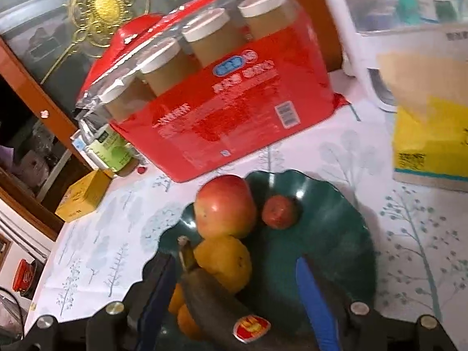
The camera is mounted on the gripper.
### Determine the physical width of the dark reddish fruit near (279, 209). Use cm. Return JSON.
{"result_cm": 3.5}

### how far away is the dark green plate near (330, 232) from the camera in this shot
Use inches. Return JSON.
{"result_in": 8.3}

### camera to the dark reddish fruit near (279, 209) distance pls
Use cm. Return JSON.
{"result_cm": 23.1}

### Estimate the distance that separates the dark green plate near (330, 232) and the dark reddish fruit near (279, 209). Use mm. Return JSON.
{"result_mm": 51}

